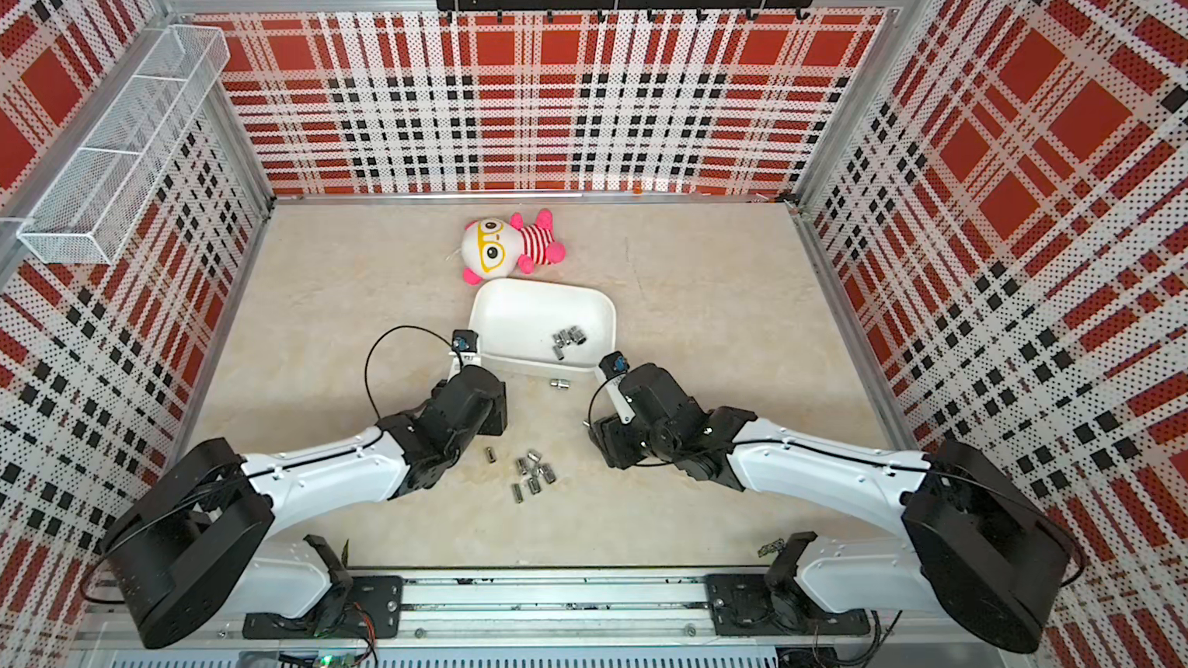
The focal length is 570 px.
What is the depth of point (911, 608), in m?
0.520
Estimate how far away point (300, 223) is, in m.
1.226
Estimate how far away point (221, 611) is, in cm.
45.7
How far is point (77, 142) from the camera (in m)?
0.710
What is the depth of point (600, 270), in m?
1.118
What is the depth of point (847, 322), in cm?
107.8
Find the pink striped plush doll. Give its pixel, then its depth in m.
(492, 248), 1.053 m
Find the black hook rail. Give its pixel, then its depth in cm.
(496, 3), 89.8 cm
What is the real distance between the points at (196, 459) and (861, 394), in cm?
97.2
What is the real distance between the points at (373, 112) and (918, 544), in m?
1.031
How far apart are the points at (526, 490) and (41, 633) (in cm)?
61.5
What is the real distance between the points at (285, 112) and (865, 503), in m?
1.090
